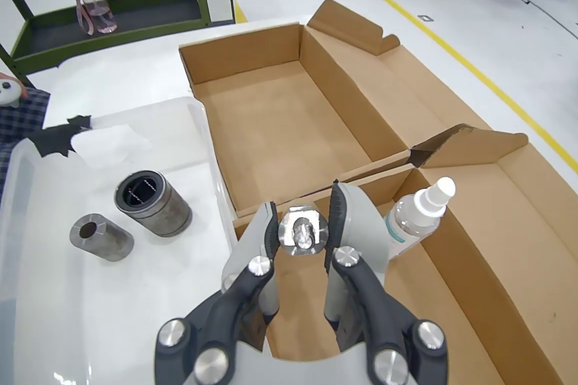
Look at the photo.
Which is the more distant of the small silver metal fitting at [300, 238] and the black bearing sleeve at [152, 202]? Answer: The black bearing sleeve.
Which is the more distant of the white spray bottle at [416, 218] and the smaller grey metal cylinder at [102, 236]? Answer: The smaller grey metal cylinder.
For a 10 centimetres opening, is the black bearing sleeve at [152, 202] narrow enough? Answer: Yes.
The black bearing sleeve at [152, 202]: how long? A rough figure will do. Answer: 8 centimetres.
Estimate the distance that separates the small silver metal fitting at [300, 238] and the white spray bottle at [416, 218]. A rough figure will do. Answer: 12 centimetres.
